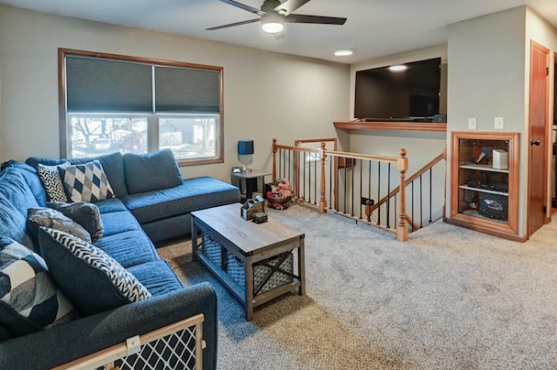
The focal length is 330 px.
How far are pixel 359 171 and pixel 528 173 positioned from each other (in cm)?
317

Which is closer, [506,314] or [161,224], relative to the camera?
[506,314]

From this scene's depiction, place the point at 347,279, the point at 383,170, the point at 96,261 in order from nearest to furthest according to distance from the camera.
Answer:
the point at 96,261, the point at 347,279, the point at 383,170

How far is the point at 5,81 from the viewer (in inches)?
131

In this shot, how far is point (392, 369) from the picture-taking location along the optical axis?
5.63 ft

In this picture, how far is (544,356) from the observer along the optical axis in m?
1.79

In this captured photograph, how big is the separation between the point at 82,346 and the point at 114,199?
2.70 meters

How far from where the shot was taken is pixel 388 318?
2.16 metres

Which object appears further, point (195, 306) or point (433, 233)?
point (433, 233)

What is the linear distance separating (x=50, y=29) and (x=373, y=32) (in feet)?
12.1

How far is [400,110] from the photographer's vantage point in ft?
17.2

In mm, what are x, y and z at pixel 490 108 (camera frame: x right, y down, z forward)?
(2283, -825, 3575)

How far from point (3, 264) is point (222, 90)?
13.1ft

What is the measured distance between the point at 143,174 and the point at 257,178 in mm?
1718

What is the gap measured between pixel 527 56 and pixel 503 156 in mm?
1014

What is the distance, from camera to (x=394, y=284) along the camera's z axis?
2.59 meters

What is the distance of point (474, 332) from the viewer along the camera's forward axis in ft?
6.55

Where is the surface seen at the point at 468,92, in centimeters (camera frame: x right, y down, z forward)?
(214, -105, 374)

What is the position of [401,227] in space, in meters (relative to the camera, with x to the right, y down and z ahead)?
(1.28, 0.44, 3.47)

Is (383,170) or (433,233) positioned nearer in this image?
(433,233)

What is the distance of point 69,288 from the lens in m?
1.22

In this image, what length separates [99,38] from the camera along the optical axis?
3782mm

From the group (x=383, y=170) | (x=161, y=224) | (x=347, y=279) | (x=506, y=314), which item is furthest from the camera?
(x=383, y=170)
